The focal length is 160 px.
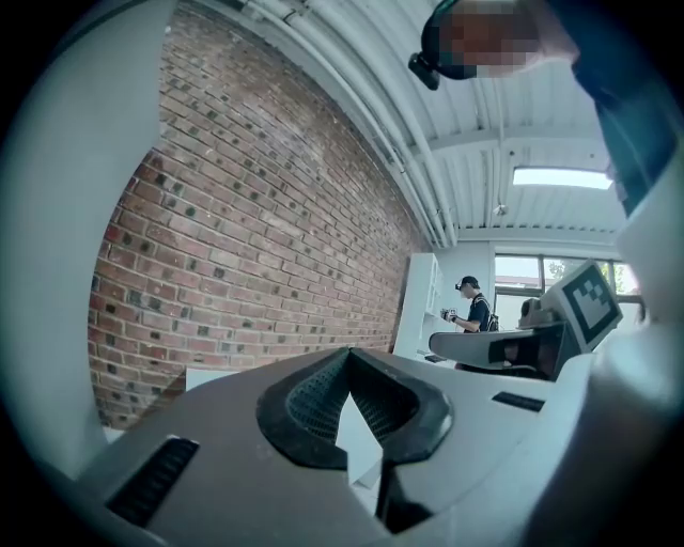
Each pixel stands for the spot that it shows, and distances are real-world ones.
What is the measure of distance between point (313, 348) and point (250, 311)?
443 millimetres

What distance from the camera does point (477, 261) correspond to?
2295 mm

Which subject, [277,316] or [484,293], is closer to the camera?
[277,316]

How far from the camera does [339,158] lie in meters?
0.96

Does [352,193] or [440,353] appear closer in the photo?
[440,353]

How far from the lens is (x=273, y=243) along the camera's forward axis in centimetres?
68.6

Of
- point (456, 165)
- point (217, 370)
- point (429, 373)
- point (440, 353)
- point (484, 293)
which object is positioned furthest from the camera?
point (484, 293)

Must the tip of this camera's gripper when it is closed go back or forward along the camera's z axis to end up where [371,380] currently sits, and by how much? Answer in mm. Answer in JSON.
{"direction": "back", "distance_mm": 28}

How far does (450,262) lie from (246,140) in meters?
3.07

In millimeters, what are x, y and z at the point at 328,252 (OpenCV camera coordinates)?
(-97, -111, 939)

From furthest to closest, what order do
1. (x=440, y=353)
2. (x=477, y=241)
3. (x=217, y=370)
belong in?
(x=477, y=241) > (x=217, y=370) > (x=440, y=353)

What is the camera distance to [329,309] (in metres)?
0.97

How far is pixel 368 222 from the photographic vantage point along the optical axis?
122.6 cm

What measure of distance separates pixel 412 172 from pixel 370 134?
1.794ft

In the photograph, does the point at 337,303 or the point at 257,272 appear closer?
the point at 257,272

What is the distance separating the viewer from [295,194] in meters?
0.75

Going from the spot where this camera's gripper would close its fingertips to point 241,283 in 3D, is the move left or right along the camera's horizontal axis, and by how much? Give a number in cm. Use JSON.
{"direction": "left", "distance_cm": 43.2}

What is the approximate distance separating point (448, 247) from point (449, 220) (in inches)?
32.31

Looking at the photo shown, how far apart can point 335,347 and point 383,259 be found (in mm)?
849

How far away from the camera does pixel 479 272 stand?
7.319 feet

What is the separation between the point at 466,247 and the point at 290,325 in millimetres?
3027

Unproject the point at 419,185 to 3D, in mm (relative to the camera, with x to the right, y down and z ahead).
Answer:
(780, -909, 1498)

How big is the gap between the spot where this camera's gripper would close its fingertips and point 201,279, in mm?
647

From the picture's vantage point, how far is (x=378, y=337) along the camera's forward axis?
1.45 meters

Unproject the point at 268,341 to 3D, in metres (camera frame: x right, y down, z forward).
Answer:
(-0.359, 0.329, 0.683)

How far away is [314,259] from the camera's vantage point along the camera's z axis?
34.20 inches

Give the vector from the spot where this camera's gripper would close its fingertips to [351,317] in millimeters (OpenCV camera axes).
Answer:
(34, 278, 1016)
